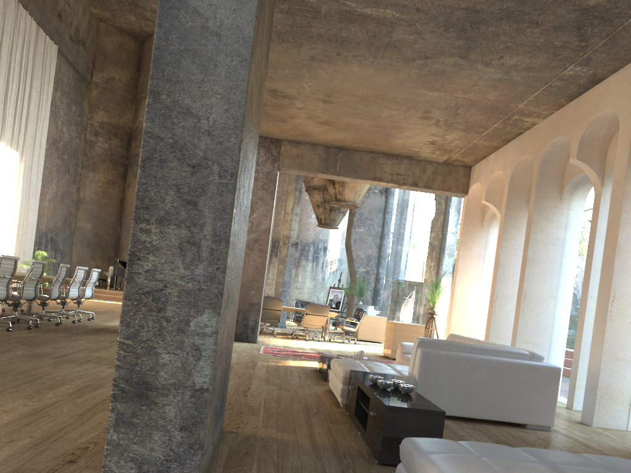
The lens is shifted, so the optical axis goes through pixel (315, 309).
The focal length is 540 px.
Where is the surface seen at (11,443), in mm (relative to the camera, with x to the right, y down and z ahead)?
(-1582, 698, 2817)

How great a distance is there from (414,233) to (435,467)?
3928 cm

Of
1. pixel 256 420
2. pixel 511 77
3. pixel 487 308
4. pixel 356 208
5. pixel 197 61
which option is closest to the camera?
pixel 197 61

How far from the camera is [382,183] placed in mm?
10349

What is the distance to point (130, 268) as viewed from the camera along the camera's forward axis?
96.5 inches

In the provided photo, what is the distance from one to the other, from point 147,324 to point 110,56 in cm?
2491

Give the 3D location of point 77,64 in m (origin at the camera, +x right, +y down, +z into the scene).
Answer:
(-9.36, -9.67, 21.33)

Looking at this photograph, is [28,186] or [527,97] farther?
[28,186]

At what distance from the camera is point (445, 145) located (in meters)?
9.26

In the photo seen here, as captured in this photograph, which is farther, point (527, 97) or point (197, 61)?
point (527, 97)

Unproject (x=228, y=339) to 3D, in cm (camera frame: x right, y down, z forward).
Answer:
(-51, 18, 317)

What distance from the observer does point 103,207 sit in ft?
78.0

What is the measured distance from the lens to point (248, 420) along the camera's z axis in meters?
3.97

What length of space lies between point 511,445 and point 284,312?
12386 mm

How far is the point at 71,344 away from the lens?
6867mm

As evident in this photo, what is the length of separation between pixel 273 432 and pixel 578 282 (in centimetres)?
3300

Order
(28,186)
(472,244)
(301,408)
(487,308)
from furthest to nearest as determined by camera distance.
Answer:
(487,308) → (28,186) → (472,244) → (301,408)

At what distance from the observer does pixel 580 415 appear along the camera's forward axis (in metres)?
6.29

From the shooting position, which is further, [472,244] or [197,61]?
[472,244]

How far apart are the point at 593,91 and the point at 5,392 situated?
22.4 feet

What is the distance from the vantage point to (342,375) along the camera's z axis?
4880mm

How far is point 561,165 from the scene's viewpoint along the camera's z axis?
755 cm

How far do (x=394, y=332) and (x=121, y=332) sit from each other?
826 cm
